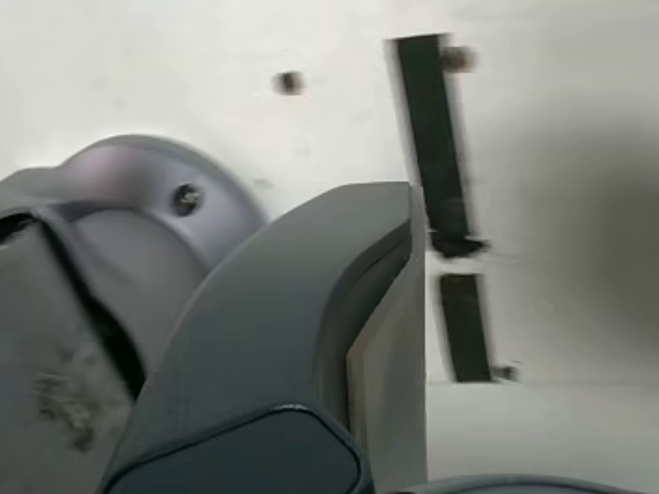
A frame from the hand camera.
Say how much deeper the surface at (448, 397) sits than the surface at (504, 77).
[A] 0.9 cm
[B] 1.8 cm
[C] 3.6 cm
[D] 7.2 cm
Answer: D
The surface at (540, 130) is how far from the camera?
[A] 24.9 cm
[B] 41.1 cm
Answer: A
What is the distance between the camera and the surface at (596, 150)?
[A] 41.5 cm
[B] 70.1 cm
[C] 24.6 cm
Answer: C
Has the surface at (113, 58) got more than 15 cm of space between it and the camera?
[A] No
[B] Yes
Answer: B
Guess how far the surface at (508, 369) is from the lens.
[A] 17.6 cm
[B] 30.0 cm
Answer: B
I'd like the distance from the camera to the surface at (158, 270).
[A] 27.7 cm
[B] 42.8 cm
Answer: A
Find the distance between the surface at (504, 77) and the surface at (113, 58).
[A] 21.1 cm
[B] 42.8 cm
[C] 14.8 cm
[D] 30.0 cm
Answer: C
